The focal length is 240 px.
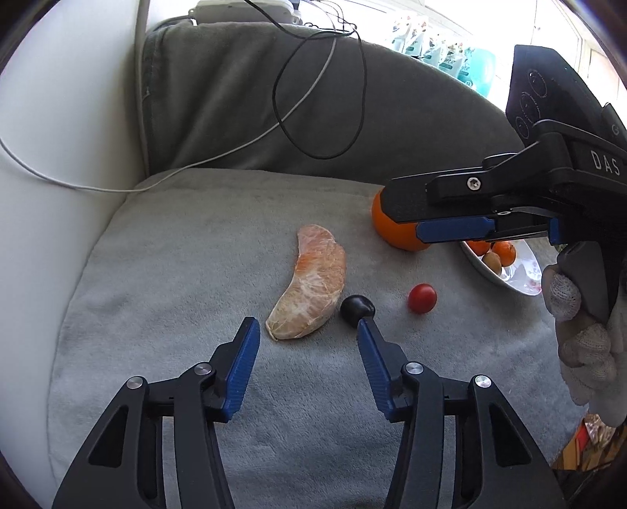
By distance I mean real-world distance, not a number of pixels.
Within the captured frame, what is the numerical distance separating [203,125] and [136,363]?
0.26 m

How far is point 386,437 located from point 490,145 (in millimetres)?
443

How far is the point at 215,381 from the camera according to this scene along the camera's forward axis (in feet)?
0.23

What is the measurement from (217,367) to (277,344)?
0.232ft

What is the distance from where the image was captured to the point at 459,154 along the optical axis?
0.31m

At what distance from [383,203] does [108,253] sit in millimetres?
220

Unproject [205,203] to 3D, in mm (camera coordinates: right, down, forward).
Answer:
(-105, -58, 223)

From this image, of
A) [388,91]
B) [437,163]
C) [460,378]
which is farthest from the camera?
[437,163]

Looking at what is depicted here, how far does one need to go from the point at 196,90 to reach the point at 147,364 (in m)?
0.27

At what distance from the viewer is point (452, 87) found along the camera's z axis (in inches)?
8.79

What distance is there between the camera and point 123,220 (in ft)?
0.61

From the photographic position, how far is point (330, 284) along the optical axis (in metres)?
0.16

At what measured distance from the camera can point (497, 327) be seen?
0.18 meters

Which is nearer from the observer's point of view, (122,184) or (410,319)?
(410,319)

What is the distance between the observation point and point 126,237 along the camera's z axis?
175mm

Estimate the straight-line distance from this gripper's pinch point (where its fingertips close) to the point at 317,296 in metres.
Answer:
0.03

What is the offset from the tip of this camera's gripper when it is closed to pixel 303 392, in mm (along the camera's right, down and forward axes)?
(-4, 43, -4)

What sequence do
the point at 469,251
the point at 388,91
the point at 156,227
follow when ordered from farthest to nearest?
the point at 388,91
the point at 469,251
the point at 156,227

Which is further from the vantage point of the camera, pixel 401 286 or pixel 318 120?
pixel 318 120

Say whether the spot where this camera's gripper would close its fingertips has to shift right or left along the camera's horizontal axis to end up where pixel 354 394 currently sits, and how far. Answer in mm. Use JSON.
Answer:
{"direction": "right", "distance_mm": 28}

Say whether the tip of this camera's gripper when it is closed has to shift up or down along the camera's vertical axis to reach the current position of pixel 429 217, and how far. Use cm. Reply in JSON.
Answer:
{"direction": "up", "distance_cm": 5.1}

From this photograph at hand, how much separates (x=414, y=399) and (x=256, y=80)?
0.30m

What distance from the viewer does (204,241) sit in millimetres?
191

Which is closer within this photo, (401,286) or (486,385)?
(486,385)

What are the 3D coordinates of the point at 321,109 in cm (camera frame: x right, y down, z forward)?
(1.4, -18.1, 24.8)

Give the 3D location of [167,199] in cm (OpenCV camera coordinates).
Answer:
(-15.0, -6.5, 21.8)

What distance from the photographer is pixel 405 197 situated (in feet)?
0.29
